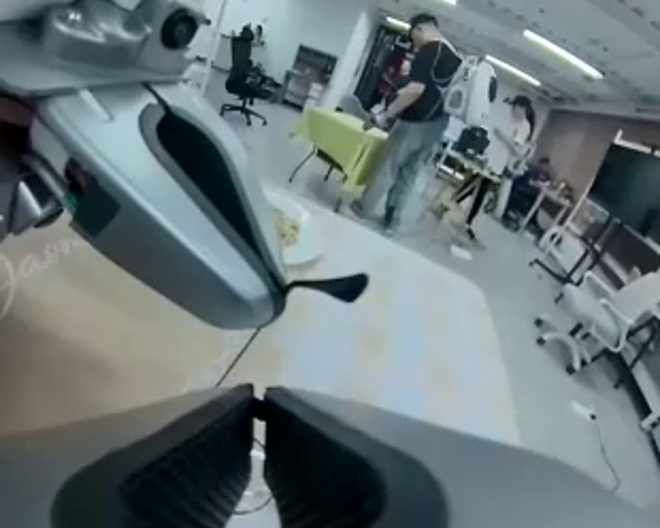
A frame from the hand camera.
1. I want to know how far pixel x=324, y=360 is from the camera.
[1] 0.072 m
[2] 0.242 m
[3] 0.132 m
[2]
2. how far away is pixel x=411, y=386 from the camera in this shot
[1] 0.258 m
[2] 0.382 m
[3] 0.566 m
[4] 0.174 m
[1]
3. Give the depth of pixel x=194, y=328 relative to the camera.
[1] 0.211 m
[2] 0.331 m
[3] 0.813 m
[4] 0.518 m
[1]
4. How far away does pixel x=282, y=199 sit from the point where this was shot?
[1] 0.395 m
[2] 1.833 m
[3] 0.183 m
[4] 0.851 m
[1]
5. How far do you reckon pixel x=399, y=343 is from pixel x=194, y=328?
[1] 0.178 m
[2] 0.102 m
[1]
